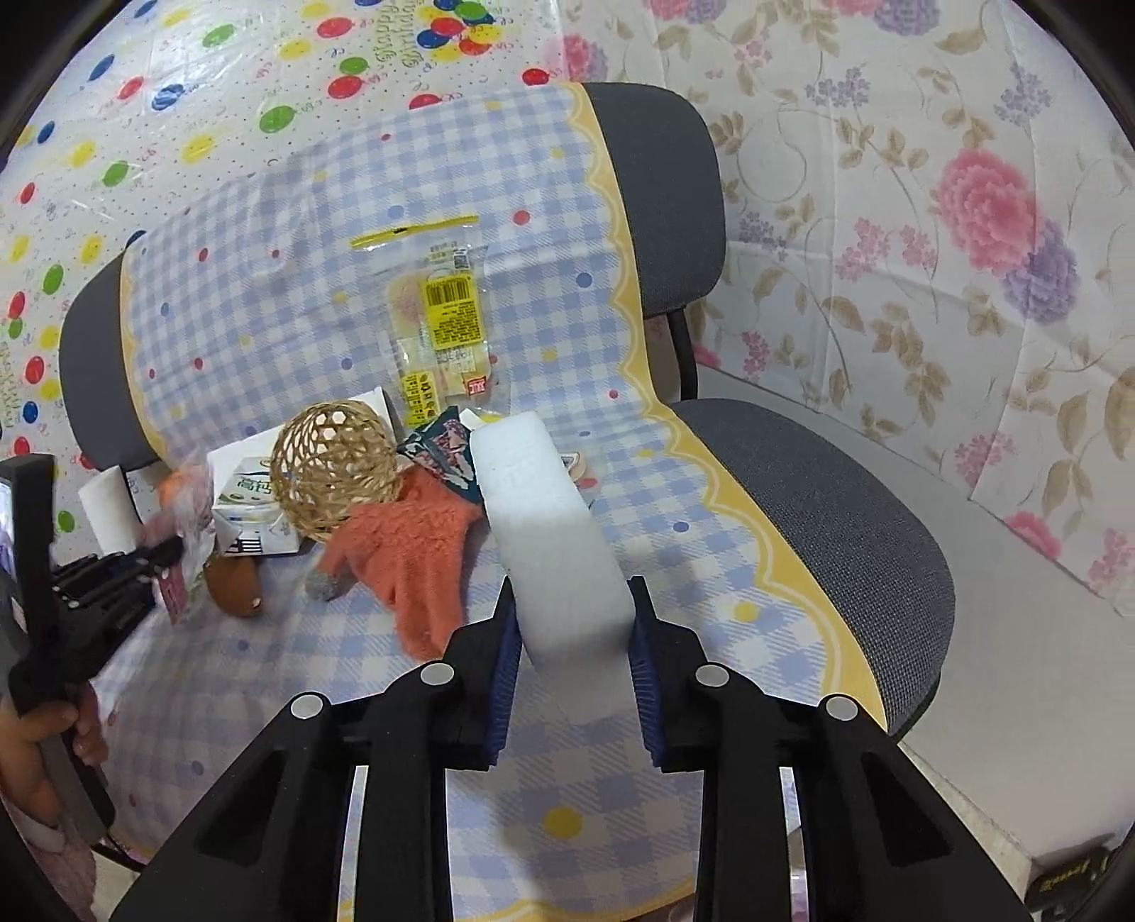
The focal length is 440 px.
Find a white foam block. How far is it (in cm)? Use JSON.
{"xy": [550, 538], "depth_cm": 12.3}
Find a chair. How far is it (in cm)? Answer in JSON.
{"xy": [815, 511], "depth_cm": 24.6}
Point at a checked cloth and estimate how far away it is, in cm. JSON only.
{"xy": [496, 815], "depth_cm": 13.8}
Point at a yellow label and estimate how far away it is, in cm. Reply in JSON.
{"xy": [444, 319], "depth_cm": 37.2}
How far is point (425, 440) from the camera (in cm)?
27.6
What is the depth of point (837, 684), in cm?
15.6
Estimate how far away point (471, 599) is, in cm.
23.3
